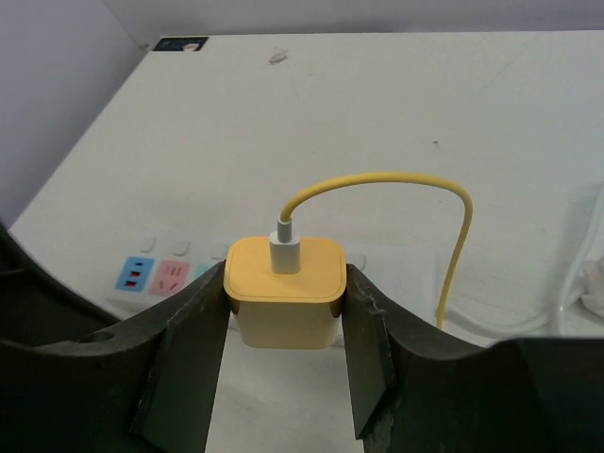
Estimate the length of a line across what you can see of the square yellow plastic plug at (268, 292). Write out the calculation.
Physical size ≈ 3.9 cm
Opposite edges: (226, 292), (342, 294)
Size in the image = √((342 − 226)² + (294 − 292)²) = 116 px
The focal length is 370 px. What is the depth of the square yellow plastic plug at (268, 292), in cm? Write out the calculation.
Depth = focal length × physical size / size in the image = 370 × 3.9 / 116 = 12.4 cm
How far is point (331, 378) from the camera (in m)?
0.282
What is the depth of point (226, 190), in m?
0.412
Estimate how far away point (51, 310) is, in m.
0.141
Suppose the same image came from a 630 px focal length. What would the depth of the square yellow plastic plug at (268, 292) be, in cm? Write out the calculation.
Depth = focal length × physical size / size in the image = 630 × 3.9 / 116 = 21.2 cm
